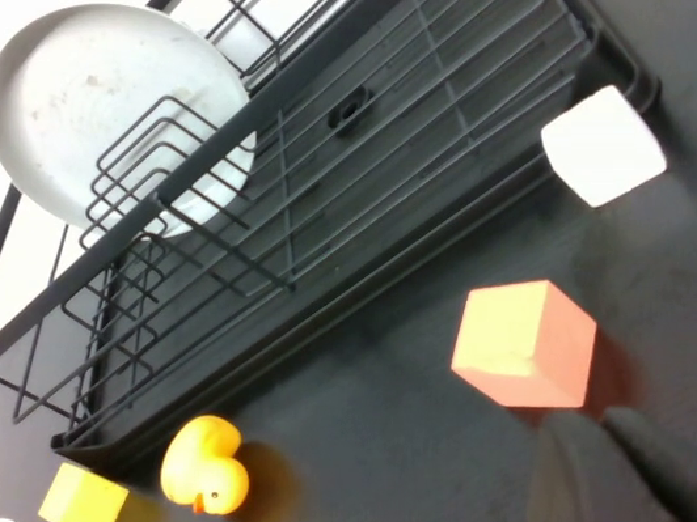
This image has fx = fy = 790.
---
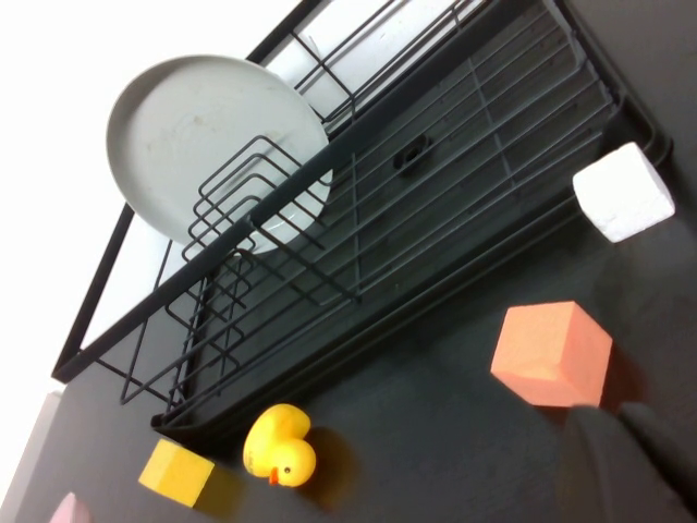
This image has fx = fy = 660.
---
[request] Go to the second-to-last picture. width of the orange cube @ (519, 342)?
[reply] around 5.4 centimetres
